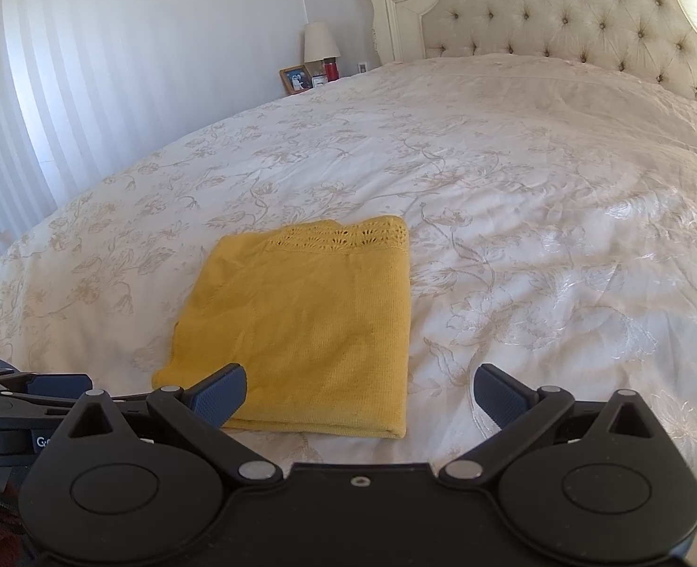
Is the spot at pixel (x=585, y=175) nearer to the point the photo was taken from than the spot at pixel (x=373, y=30)?
yes
Is the spot at pixel (x=220, y=293) nearer to the point the photo was taken from than the spot at pixel (x=288, y=25)?
yes
Is the spot at pixel (x=417, y=366) nearer to the point the photo was taken from than the spot at pixel (x=142, y=163)?
yes
